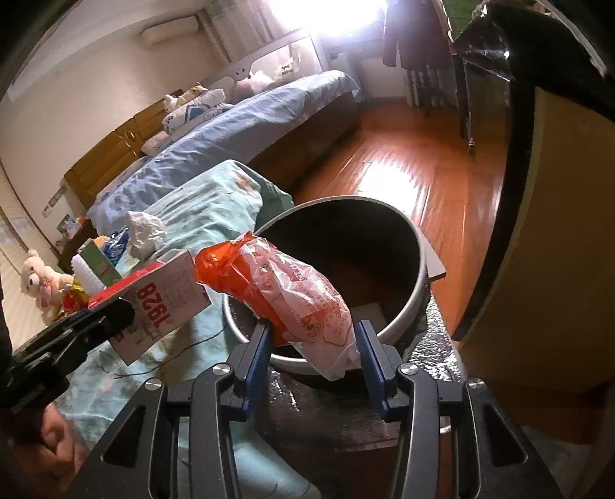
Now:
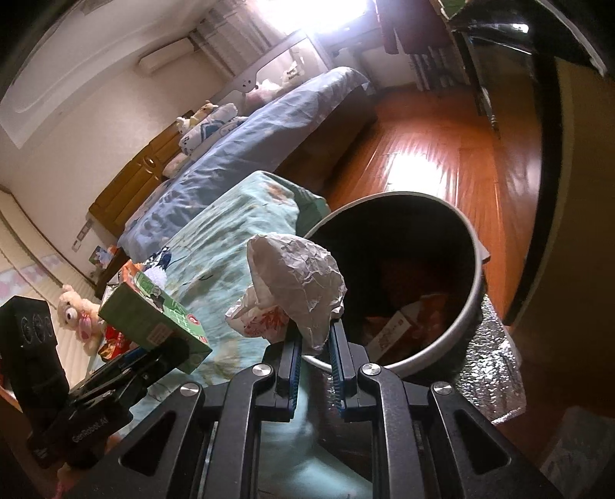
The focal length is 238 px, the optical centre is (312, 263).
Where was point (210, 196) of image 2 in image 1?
[181, 178]
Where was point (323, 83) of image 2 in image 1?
[314, 83]
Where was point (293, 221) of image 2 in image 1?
[254, 212]
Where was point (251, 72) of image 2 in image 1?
[247, 61]
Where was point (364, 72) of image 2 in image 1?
[357, 79]
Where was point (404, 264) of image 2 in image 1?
[355, 267]
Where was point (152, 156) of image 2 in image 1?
[135, 130]
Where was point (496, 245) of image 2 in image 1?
[456, 264]
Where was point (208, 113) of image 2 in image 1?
[197, 95]
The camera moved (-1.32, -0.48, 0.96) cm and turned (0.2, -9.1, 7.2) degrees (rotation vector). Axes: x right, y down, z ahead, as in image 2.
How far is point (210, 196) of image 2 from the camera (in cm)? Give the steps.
Match in image 1: (181, 178)
Lens distortion: too large to triangulate
Depth by eye ~ 72.1 cm
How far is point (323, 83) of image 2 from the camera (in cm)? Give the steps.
Match in image 1: (314, 83)
Lens distortion: too large to triangulate
Depth by eye ~ 112.1 cm
